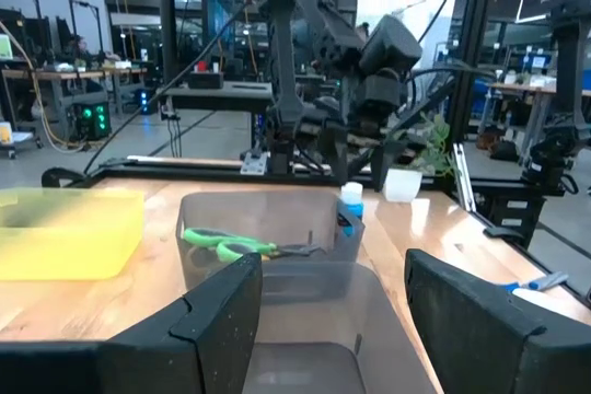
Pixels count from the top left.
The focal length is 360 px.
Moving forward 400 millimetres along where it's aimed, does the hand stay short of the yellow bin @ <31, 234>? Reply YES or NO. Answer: NO
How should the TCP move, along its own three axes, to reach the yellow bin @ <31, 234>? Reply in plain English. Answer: Using the gripper's own axes, the move from the fingertips to the yellow bin @ <31, 234> is 0.278 metres left, 0.095 metres down and 0.220 metres forward.
